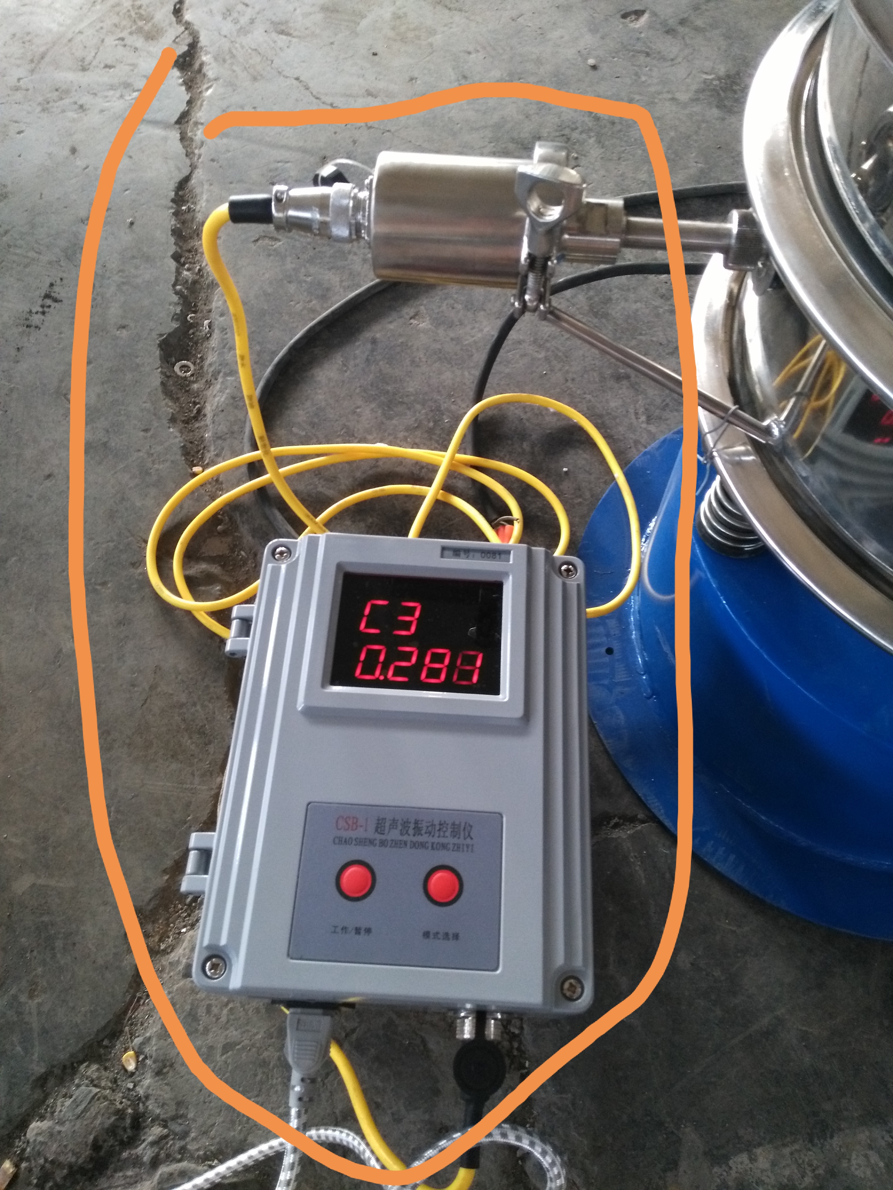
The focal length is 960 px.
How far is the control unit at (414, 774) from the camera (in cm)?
62.2
